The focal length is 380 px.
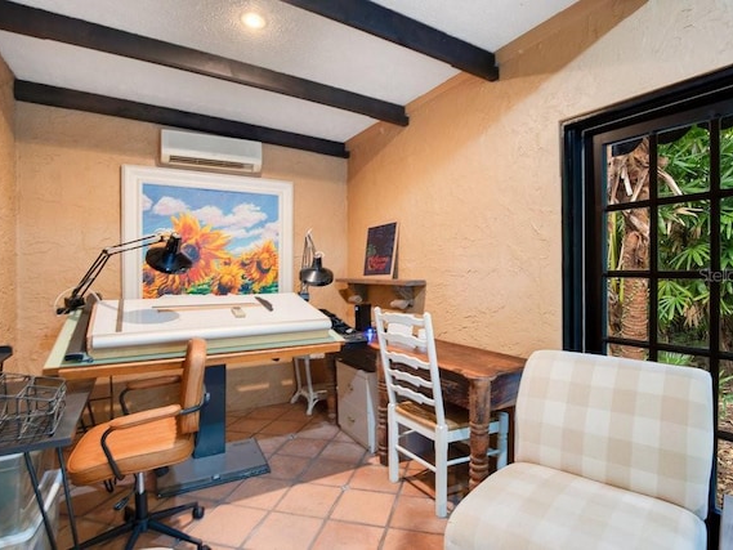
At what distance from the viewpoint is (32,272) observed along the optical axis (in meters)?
2.68

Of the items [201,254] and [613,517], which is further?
[201,254]

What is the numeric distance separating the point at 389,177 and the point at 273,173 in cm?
110

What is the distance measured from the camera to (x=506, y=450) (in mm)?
2182

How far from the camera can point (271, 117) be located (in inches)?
126

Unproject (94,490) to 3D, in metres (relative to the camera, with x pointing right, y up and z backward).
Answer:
(-1.58, -1.25, -2.22)

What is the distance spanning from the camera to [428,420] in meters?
2.02

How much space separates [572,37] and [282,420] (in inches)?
127

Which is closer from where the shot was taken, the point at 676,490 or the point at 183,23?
the point at 676,490

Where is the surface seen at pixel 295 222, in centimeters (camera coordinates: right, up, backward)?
(-68, 50, -366)

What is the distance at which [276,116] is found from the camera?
3186 millimetres

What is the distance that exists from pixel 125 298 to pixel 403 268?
2.18 metres

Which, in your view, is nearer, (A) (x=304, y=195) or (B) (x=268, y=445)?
(B) (x=268, y=445)

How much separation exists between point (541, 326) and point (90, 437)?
89.7 inches

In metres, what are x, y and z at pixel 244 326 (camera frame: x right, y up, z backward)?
(-0.65, -0.27, -2.02)

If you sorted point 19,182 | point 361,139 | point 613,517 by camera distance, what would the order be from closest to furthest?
point 613,517 < point 19,182 < point 361,139

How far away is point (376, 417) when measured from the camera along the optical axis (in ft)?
8.45

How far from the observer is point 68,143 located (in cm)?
277

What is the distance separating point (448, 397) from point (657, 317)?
1.03 meters

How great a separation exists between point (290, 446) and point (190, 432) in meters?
1.22

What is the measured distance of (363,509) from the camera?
2.00 meters

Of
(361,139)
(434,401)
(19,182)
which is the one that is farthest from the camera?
(361,139)

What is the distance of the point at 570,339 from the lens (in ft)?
6.44
